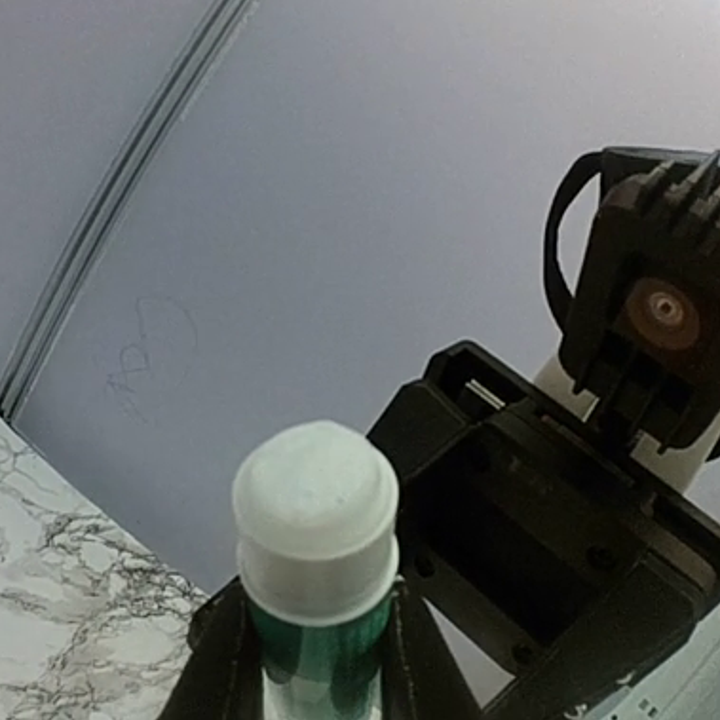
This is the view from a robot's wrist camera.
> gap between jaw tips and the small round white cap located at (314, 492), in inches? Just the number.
1.8
